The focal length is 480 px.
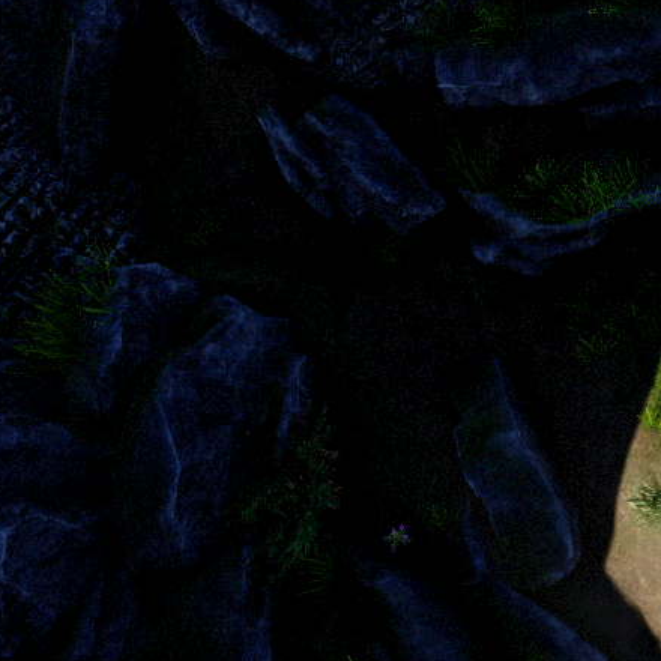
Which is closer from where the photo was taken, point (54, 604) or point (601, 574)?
point (54, 604)

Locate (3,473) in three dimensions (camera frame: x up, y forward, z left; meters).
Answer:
(-1.82, 6.42, 4.06)

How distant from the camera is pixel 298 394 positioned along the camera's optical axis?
8115 millimetres

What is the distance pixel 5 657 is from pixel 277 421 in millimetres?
4216

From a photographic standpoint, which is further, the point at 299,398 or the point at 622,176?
the point at 299,398

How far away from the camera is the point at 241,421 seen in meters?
7.67

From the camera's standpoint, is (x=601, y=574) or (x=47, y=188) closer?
(x=601, y=574)

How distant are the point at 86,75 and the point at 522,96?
33.0 feet

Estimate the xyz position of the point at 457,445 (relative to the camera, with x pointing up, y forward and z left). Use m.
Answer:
(-1.86, 7.50, -2.06)

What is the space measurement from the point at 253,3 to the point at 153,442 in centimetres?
841

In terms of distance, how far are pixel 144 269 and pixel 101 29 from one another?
6.55 meters

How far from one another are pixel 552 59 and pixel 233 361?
6492mm

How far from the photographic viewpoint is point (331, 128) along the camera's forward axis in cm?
955

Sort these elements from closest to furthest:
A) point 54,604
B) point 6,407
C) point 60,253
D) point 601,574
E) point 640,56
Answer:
point 640,56 < point 54,604 < point 601,574 < point 6,407 < point 60,253

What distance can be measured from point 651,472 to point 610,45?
18.5ft

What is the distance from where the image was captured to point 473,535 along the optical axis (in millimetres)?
7076

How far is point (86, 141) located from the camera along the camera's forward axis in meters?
12.6

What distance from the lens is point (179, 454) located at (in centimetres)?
686

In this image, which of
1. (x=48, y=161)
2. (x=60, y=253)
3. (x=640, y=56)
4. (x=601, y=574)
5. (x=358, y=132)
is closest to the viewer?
(x=640, y=56)

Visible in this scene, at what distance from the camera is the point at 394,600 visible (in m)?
6.42

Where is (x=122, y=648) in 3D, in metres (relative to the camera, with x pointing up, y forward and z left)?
(-4.01, 6.22, 2.58)

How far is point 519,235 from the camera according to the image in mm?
7576

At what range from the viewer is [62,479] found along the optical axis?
6986mm
